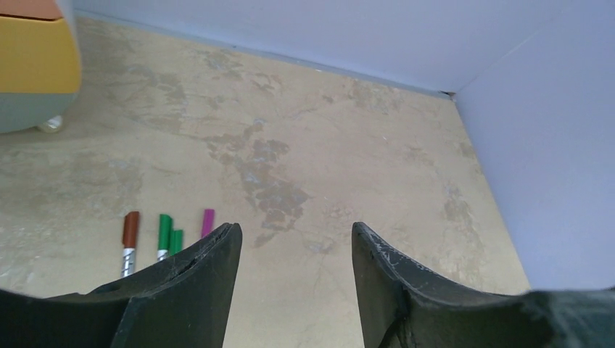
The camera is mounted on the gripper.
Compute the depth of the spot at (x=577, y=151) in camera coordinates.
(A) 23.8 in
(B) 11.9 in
(A)
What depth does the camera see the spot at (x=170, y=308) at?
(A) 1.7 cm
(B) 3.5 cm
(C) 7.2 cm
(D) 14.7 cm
(C)
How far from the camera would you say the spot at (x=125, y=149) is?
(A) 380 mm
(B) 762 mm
(A)
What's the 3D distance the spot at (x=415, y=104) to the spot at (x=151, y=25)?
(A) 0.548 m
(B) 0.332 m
(A)
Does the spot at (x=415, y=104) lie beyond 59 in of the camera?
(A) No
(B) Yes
(A)
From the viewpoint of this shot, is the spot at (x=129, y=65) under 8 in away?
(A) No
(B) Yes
(A)
